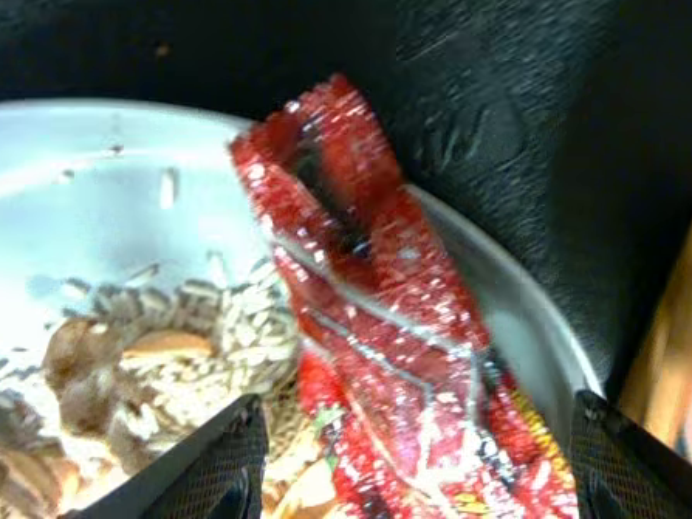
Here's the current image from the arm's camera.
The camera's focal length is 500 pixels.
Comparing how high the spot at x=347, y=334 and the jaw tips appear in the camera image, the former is higher.
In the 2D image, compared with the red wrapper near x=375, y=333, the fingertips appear lower.
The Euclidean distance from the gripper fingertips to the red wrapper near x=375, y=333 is 0.023 meters.
